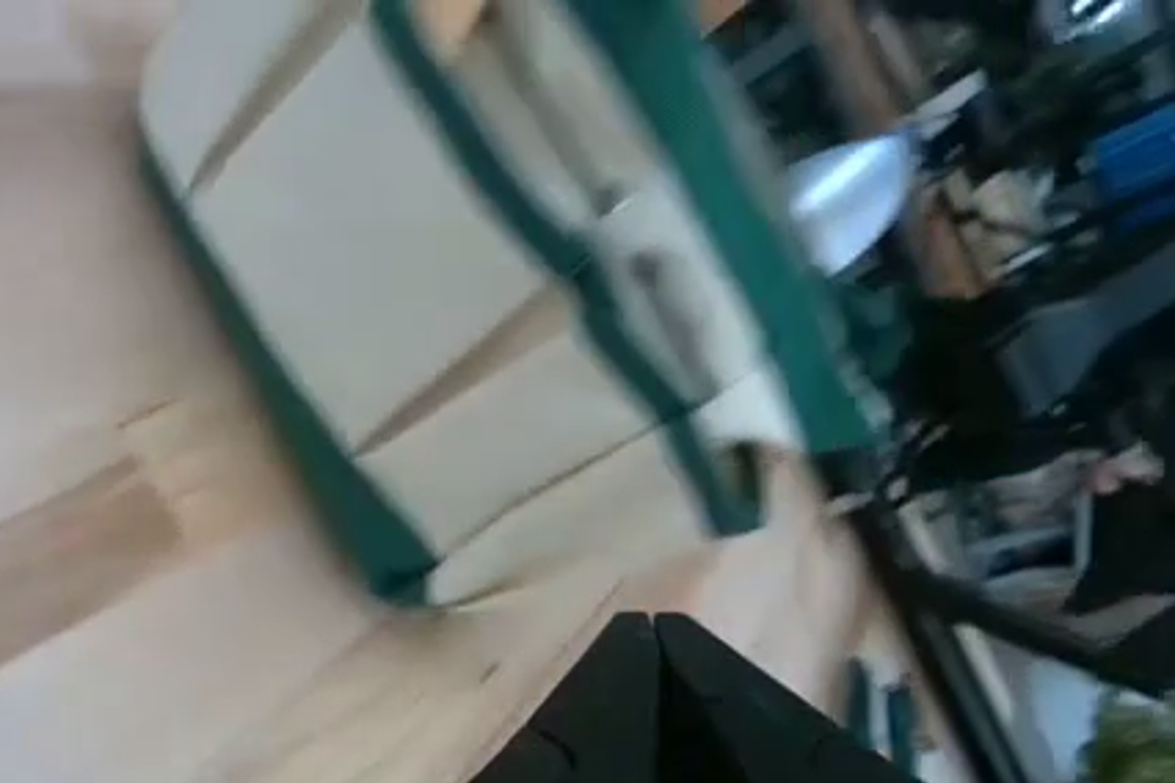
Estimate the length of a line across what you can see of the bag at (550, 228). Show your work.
Physical span ≈ 15.4 cm
Edges: (253, 372), (745, 134)
Span in pixels = √((745 - 253)² + (372 - 134)²) = 547 px
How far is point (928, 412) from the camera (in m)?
0.634
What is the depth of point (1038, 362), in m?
0.564
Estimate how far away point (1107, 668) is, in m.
0.631
